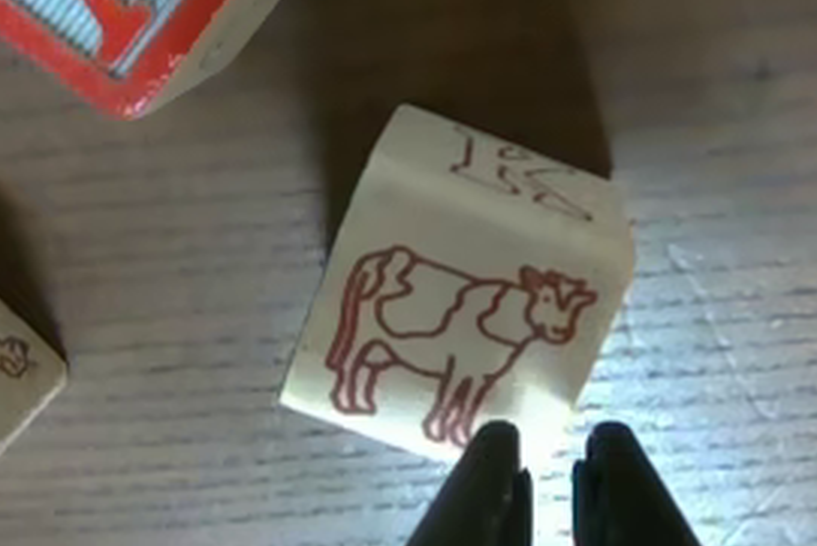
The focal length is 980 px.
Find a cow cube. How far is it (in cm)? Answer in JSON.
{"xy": [447, 300], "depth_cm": 10.0}
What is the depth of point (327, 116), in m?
0.128
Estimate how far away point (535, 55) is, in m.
0.126
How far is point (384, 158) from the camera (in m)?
0.100
